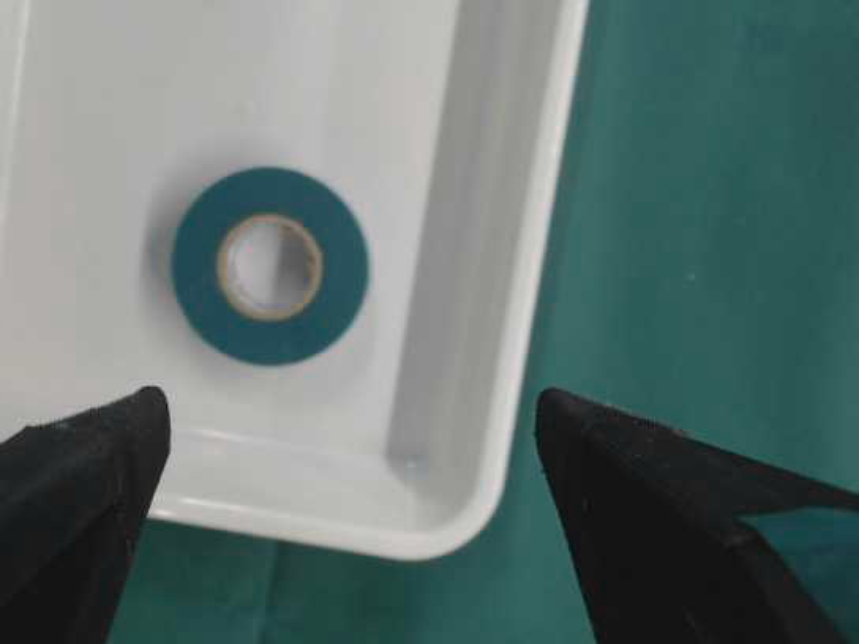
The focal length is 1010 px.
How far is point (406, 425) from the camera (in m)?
0.379
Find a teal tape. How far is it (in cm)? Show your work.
Pixel: (285, 193)
Opposite edges: (172, 265), (367, 265)
Span in pixels = 367 - 172 = 195 px
Real span ≈ 6.9 cm
Distance from the camera = focal length × real span / span in pixels = 1010 × 6.9 / 195 = 35.7 cm
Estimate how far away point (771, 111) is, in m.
0.360
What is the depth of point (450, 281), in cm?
37.1
